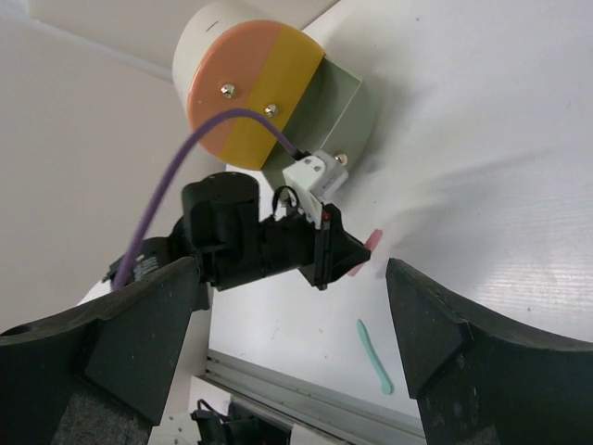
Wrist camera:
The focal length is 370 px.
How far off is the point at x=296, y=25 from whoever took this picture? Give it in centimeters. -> 76.4 cm.
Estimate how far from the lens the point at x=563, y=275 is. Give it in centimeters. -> 34.4 cm.
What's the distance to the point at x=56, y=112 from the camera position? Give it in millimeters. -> 785 mm.
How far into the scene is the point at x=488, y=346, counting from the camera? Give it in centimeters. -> 6.8 cm.
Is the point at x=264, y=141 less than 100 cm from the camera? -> Yes.
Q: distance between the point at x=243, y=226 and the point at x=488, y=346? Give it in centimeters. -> 28.4 cm.
